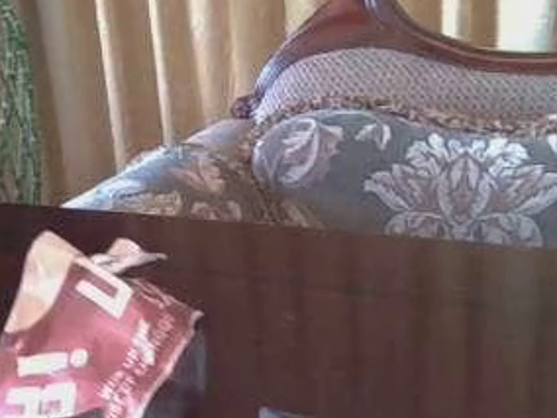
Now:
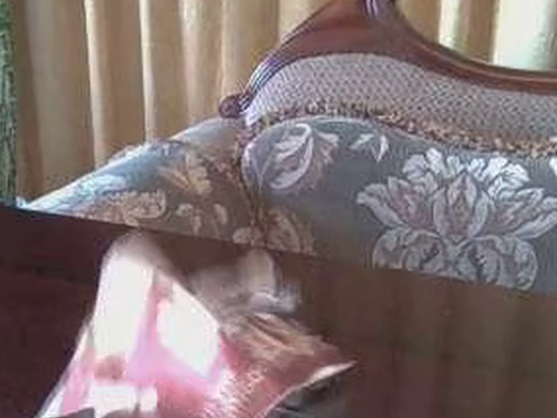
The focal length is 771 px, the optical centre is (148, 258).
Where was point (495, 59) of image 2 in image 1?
[497, 44]
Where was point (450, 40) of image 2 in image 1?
[452, 28]
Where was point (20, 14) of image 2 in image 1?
[36, 34]
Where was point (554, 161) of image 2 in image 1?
[552, 138]
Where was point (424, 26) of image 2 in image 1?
[424, 17]
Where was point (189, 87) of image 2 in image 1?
[203, 91]
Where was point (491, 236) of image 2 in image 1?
[495, 214]
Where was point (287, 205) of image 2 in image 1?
[298, 197]
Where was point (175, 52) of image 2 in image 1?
[187, 59]
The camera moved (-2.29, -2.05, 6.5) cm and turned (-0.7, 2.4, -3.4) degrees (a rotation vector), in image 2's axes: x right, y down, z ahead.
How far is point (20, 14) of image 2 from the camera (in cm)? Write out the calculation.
In image 1: (36, 34)
Lens distortion: small
Corrected for the turn = (36, 34) rotated by (0.7, -2.4, 3.4) degrees = (16, 15)
Parallax in x = 16 − 20 = -4 px, too small to triangulate
Estimated depth ≈ 250.5 cm
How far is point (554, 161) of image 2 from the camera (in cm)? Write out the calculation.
In image 1: (552, 138)
Lens distortion: small
Corrected for the turn = (552, 138) rotated by (0.7, -2.4, 3.4) degrees = (519, 154)
Parallax in x = 519 − 554 = -35 px
Pixels from centre = 519 − 148 = 371 px
Depth = (focal length × move right − pixels from centre × move ahead) / parallax = (771 × (-2.29) − 371 × 6.5) / (-35) = (-1765.59 − 2411.5) / (-35) = -4177.09 / (-35) = 119.3 cm
